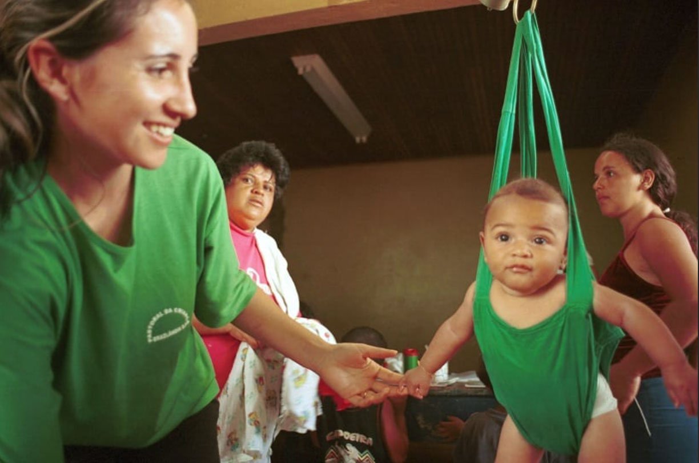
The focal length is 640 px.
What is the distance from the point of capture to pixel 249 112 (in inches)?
46.7

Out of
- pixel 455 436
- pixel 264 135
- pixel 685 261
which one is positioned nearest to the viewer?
pixel 685 261

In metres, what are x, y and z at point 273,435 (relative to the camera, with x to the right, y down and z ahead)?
(-0.13, 0.34, 1.07)

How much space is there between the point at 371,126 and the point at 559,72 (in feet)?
1.06

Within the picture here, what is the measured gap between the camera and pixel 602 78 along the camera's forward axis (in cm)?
100

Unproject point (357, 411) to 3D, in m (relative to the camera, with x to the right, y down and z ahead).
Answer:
(0.01, 0.29, 1.02)

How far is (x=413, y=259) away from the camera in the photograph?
1079mm

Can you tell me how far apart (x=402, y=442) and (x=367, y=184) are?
435mm

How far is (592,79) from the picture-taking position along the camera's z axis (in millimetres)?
1000

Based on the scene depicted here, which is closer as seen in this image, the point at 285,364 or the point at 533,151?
the point at 533,151

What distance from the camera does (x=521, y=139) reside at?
35.9 inches

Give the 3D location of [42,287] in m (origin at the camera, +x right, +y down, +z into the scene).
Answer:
(-0.41, 0.07, 0.85)

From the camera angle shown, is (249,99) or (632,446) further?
(249,99)

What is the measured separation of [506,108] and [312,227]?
0.40m

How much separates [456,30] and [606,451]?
0.69 meters

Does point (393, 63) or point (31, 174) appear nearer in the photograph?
point (31, 174)

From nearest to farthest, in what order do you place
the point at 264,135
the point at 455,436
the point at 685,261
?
the point at 685,261
the point at 455,436
the point at 264,135

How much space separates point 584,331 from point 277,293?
0.52 m

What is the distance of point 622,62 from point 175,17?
0.66 metres

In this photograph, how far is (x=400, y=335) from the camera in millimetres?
1026

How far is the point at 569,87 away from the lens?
100 centimetres

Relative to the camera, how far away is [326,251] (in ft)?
3.67

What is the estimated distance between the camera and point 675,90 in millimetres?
899
